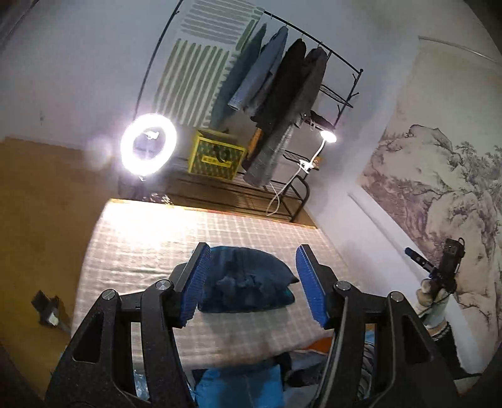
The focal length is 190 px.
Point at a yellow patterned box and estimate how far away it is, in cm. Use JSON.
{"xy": [215, 156], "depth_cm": 121.3}
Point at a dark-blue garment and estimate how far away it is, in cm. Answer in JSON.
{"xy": [244, 279], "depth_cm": 56.3}
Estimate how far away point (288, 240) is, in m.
0.961
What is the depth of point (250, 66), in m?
0.821
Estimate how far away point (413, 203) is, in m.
1.038
